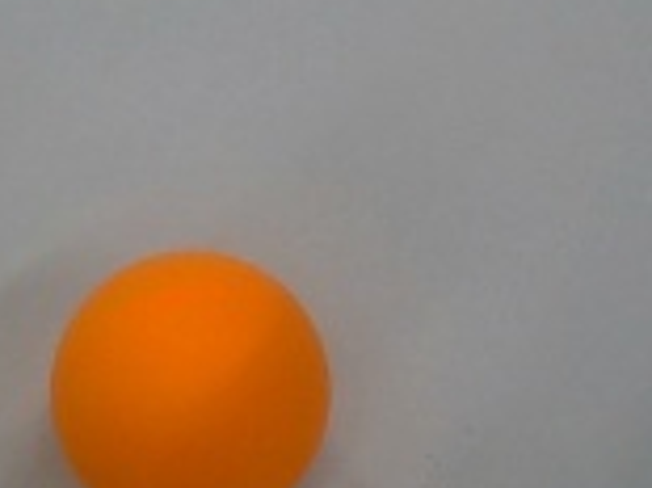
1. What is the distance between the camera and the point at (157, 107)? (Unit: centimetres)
17.8
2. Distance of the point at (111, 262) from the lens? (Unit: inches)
6.4
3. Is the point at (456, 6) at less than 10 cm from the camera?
No
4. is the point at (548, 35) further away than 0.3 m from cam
No
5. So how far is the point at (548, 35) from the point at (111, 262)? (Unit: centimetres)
11.0
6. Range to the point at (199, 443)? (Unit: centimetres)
12.3
